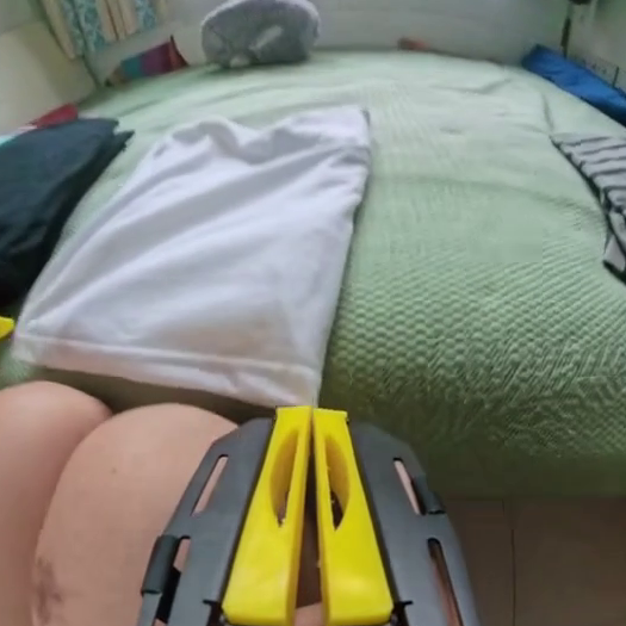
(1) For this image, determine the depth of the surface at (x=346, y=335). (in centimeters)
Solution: Estimated at 21.9 centimeters.
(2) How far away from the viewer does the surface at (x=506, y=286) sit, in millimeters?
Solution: Looks like 226 millimeters.
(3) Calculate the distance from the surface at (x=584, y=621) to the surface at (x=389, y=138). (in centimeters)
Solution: Roughly 90.6 centimeters.
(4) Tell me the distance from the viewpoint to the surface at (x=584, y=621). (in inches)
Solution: The surface at (x=584, y=621) sits about 12.5 inches away.
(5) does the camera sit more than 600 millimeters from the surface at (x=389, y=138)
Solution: Nope
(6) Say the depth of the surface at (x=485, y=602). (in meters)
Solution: 0.393 meters.
